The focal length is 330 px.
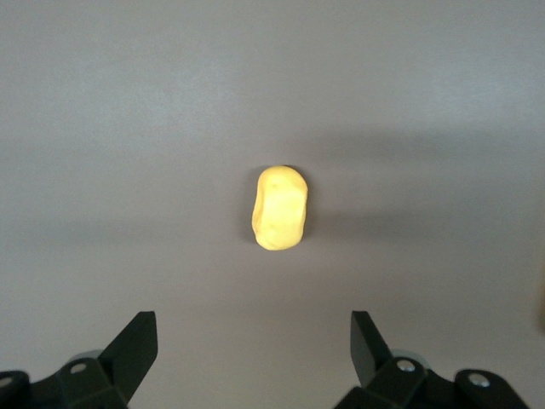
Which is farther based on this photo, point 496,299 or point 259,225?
point 496,299

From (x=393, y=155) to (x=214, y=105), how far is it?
20.8 cm

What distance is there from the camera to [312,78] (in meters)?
0.354

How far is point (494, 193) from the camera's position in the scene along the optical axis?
0.377 metres

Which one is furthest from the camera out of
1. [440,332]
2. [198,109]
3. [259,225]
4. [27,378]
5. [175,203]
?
[440,332]

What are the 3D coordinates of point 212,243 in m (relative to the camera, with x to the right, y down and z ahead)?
(-0.076, 0.043, 0.401)

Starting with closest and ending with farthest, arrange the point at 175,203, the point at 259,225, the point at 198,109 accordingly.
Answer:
the point at 259,225
the point at 198,109
the point at 175,203

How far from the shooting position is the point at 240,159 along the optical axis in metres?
0.376

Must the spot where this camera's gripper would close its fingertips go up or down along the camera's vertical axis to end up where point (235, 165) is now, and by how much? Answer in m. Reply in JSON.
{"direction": "up", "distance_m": 0.111}

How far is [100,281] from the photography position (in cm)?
41.8

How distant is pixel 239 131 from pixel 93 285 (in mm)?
272

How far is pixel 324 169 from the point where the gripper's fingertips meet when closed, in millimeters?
246

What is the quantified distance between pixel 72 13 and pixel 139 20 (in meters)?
0.070

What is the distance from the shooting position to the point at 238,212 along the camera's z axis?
1.283ft

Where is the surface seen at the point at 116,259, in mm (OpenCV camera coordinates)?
(-199, 64, 411)

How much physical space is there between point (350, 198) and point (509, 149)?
184 millimetres

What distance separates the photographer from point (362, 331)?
12.9 cm

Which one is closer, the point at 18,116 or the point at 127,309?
the point at 18,116

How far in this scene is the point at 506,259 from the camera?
39.4 centimetres

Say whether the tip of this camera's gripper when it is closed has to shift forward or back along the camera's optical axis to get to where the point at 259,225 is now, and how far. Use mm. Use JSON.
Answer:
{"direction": "forward", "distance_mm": 178}

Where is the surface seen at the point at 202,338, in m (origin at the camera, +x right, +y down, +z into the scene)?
(-0.096, 0.172, 0.433)

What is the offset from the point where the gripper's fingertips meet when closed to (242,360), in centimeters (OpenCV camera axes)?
(-3.4, 14.2, 27.4)

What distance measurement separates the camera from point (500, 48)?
0.341 metres

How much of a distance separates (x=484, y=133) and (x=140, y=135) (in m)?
0.384

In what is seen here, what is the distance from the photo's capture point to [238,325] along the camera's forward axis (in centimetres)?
42.6

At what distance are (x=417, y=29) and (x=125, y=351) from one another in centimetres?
38.1

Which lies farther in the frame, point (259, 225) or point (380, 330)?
point (380, 330)
